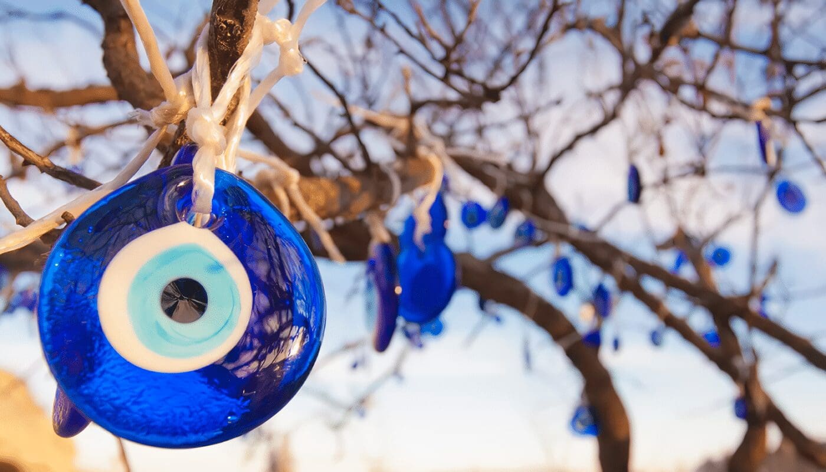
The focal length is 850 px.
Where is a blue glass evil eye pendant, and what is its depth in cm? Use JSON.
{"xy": [179, 314], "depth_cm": 20.7}
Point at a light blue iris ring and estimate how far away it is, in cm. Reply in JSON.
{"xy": [173, 330], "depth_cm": 20.5}
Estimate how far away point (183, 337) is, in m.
0.21
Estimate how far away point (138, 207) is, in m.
0.21
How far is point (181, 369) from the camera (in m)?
0.20
